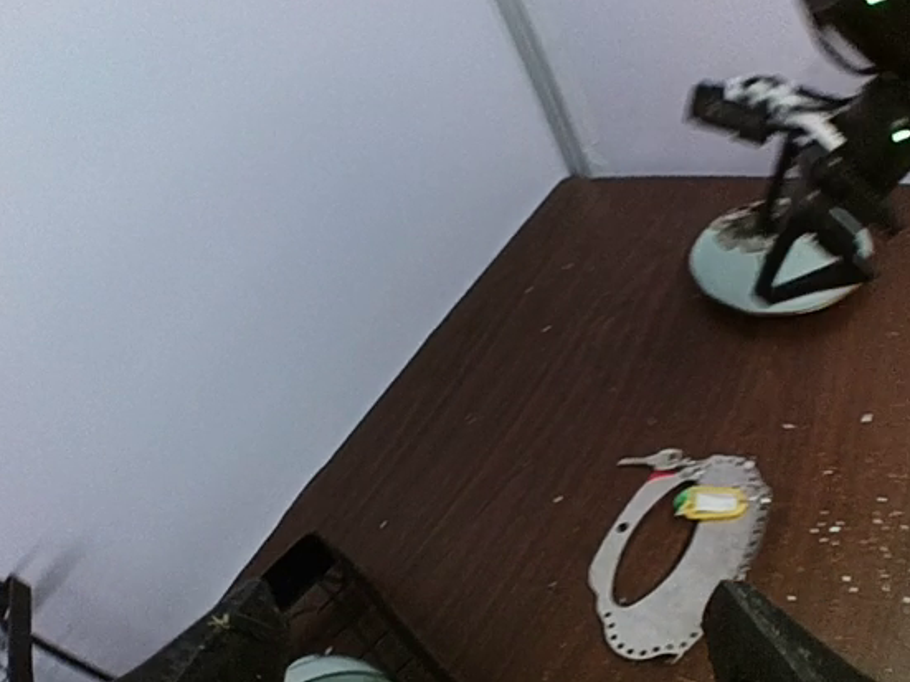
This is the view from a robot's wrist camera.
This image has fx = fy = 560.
What's the distance from the claw tips to the yellow tag? Use inches.
13.4
